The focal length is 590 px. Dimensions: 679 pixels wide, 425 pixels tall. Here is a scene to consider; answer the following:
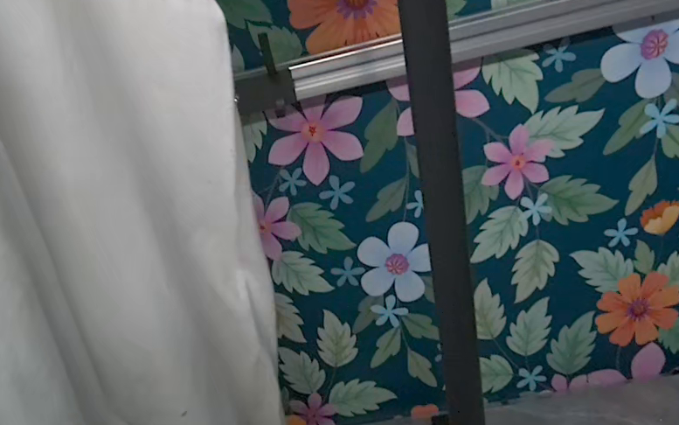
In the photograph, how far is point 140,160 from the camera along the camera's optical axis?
0.867 ft

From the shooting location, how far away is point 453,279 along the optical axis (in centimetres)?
29.8

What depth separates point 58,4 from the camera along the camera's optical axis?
231 millimetres

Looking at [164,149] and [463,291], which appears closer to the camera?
[164,149]

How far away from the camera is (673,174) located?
1.962ft

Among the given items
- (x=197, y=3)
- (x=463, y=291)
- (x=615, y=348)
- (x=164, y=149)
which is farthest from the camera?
(x=615, y=348)

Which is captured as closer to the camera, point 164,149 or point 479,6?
point 164,149

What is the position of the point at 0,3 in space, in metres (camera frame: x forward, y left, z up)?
(0.219, 0.136, 0.079)

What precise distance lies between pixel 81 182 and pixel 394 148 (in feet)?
1.122

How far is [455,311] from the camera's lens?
30.4 cm

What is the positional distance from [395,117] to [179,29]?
31.3 cm

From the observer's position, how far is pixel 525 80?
1.773 feet

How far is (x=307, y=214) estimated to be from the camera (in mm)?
572

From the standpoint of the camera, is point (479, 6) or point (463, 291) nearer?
point (463, 291)

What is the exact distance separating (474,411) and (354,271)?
0.916ft

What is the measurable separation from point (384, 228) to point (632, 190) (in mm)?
234

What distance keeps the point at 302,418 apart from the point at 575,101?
16.55 inches

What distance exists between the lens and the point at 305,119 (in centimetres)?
53.0

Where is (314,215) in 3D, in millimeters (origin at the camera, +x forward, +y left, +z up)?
(573, 27, -2)

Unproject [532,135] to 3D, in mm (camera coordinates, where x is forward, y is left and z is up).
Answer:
(566, -172, 66)

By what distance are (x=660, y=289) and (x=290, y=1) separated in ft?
1.520

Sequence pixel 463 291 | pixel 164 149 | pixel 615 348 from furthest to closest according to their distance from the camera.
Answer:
pixel 615 348 > pixel 463 291 > pixel 164 149

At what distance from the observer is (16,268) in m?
0.195
